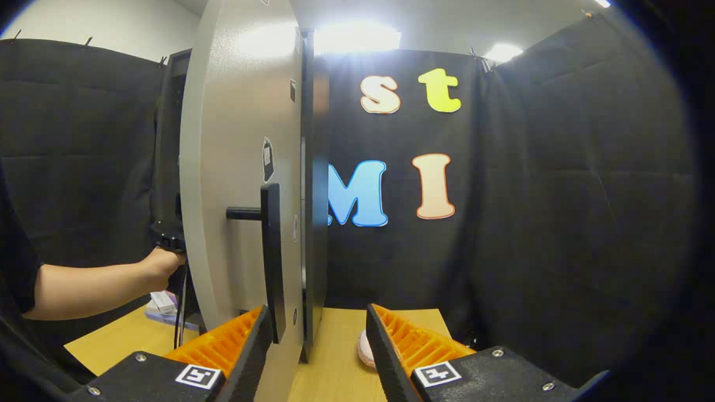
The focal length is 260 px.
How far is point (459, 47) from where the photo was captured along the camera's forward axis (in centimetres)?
114.8

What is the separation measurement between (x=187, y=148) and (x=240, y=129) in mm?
66

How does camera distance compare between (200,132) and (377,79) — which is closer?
(200,132)

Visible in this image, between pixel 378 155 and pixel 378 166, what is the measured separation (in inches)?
2.14

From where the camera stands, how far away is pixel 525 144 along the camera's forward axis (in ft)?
2.753

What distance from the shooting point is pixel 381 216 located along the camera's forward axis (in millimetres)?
1003

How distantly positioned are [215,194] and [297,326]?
1.394ft

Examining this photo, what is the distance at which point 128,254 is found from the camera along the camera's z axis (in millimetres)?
612

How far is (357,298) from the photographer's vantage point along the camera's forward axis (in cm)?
97.0

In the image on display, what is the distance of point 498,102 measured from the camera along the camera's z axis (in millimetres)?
982

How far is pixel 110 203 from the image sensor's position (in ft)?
1.795

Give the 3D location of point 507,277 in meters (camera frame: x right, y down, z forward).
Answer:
(0.599, 0.331, 0.811)

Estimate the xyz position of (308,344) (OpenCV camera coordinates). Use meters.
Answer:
(-0.103, 0.403, 0.516)

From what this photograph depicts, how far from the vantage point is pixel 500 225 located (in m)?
0.905

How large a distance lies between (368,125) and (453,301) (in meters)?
0.958

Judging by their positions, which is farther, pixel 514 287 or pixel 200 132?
pixel 514 287

